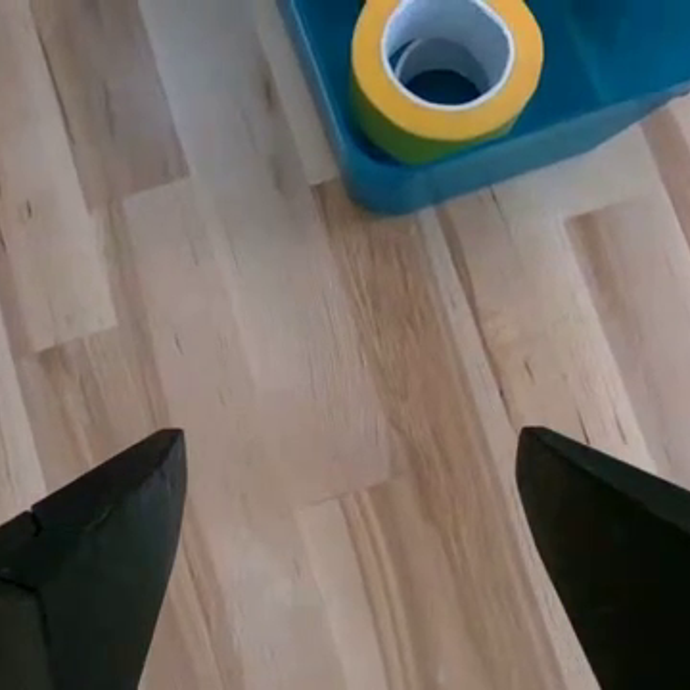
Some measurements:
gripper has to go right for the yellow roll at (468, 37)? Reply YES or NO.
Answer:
YES
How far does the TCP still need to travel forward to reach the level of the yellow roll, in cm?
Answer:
14.1 cm
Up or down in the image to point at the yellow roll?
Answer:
up
